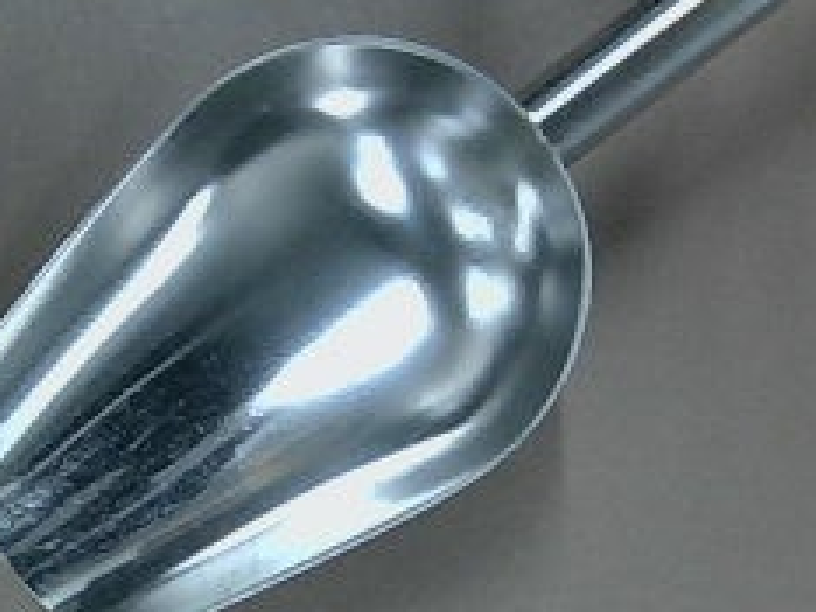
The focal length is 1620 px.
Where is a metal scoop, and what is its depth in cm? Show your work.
Location: (313, 316)
Endpoints: (313, 42), (583, 311)
Size in pixels = sqrt((583 - 313)**2 + (311 - 42)**2) = 381 px
True size ~ 7.8 cm
Depth = focal length * true size / size in pixels = 1620 * 7.8 / 381 = 33.2 cm
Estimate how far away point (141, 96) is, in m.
0.373
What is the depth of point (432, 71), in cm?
32.7
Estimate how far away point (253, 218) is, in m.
0.345
